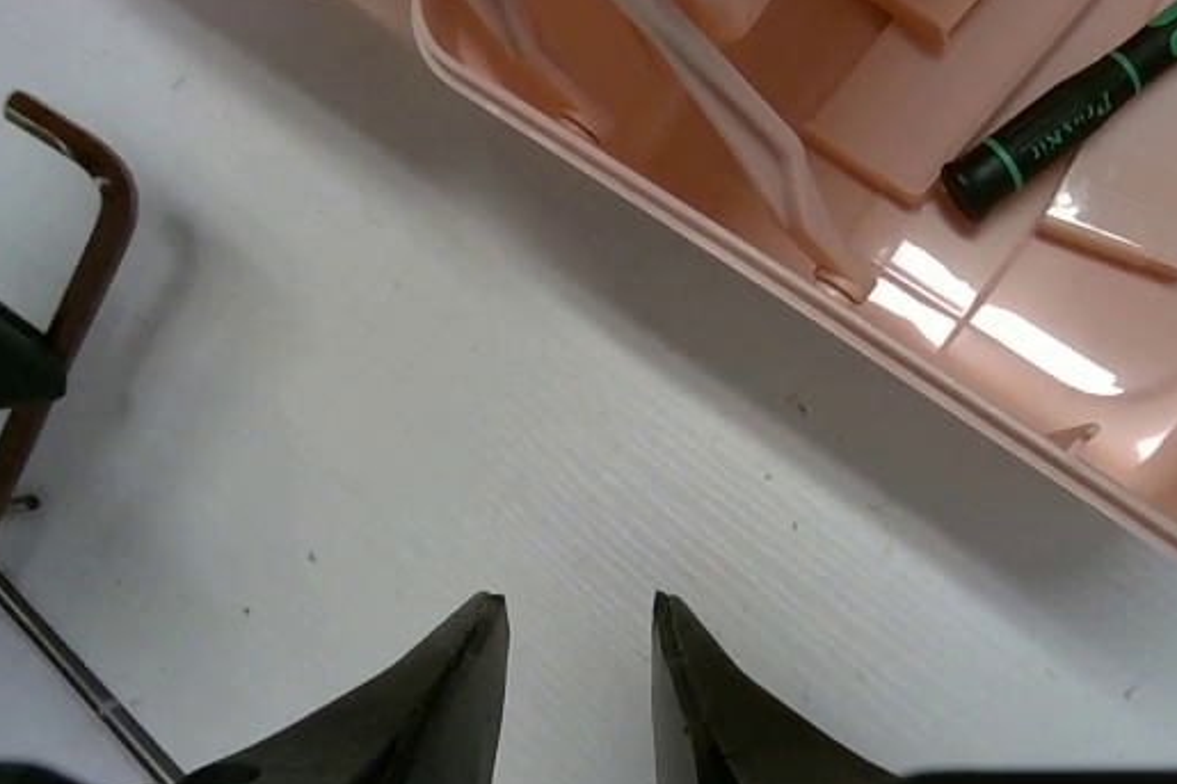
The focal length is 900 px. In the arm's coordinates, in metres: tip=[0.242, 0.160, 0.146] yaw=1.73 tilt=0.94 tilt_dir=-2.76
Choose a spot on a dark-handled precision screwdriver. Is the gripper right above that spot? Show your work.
Dark-handled precision screwdriver: pixel (1095, 97)
Spot straight below the gripper: (720, 581)
Offset right in the image ≈ 0.102 m
Offset up in the image ≈ 0.127 m
Image right, in the arm's axes = (cos(yaw), sin(yaw)) = (cos(1.73), sin(1.73)) = (-0.159, 0.987)
Image up, in the arm's axes = (-sin(yaw), cos(yaw)) = (-0.987, -0.159)
Move = offset right × image right + offset up × image up = 0.102 × (-0.159, 0.987) + 0.127 × (-0.987, -0.159) = (-0.142, 0.080) m
New position = tip + move = (0.242, 0.160) + (-0.142, 0.080) = (0.100, 0.240) m
Distance to move = √((-0.142)² + 0.080²) = 0.163 m
Lined up (within 0.02 m)? 0.163 ≥ 0.02, so no
